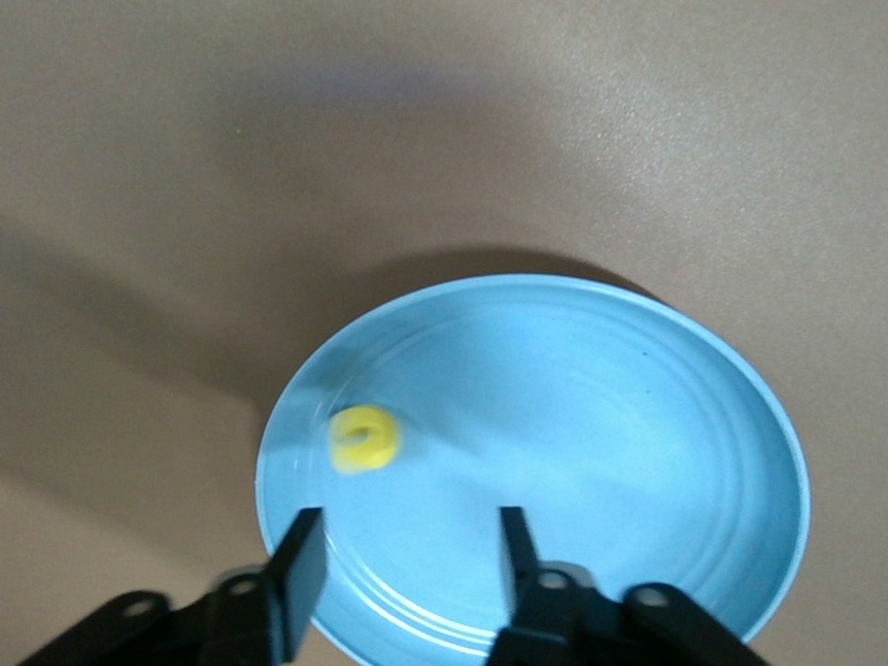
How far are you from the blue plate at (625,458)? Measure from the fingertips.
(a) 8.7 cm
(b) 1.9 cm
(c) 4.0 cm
(a) 8.7 cm
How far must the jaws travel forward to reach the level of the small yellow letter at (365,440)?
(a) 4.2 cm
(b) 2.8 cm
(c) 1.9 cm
(a) 4.2 cm
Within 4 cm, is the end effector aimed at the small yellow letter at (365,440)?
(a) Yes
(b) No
(a) Yes
